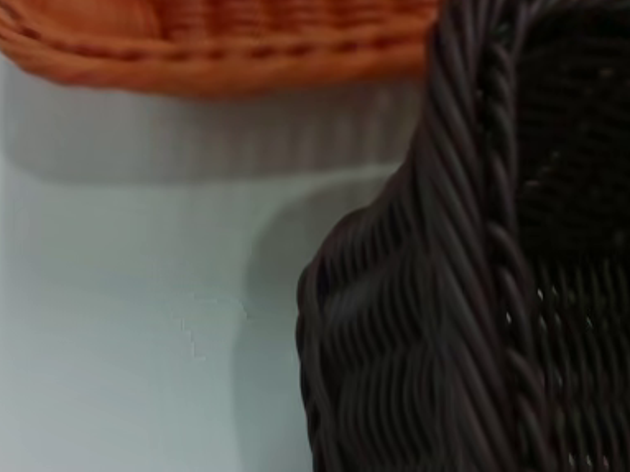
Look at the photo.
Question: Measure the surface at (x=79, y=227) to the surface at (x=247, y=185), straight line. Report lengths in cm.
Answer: Approx. 6.5 cm

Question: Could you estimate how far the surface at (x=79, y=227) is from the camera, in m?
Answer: Approx. 0.368 m

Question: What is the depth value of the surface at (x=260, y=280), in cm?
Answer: Approx. 35.4 cm

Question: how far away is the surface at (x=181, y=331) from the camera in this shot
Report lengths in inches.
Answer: Approx. 13.9 in

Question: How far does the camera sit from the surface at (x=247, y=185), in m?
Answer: Approx. 0.364 m

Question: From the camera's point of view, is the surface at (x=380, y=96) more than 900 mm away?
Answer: No

